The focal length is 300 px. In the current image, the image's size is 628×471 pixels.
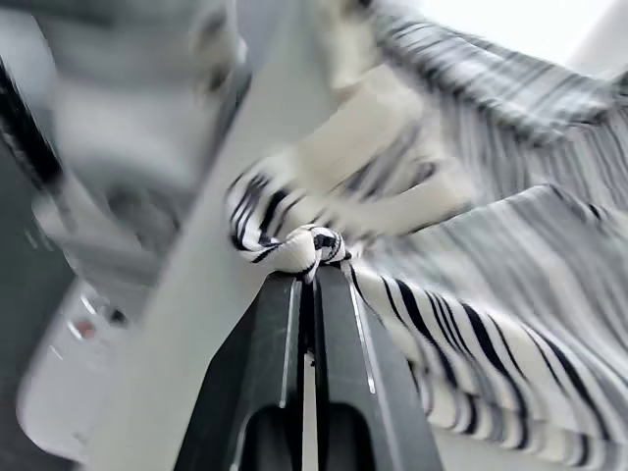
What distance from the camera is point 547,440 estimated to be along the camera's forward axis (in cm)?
11.4

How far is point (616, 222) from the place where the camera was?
0.153 m

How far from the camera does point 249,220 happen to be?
0.123 m

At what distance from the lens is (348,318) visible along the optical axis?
2.66 inches

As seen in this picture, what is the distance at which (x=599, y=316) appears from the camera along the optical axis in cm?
13.2

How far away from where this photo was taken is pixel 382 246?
0.141 meters

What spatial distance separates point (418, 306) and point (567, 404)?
0.221 ft

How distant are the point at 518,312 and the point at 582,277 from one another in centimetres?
3.9

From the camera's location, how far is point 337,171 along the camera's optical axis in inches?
5.81

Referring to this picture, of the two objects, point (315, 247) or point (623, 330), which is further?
point (623, 330)

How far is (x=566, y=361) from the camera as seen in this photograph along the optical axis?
0.402 ft

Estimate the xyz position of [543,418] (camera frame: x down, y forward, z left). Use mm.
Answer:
(65, 116, -90)

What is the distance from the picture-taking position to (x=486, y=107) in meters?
0.195

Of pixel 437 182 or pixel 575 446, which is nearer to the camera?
pixel 575 446

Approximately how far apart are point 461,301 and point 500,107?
5.74 inches

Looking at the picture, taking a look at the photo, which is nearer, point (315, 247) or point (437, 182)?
point (315, 247)

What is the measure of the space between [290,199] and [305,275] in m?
0.058

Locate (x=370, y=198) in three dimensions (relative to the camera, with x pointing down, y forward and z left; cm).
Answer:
(-2.7, 15.1, -2.9)

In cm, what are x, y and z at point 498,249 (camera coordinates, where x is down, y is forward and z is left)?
(-0.1, 14.4, -9.0)

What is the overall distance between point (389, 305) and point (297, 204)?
58mm
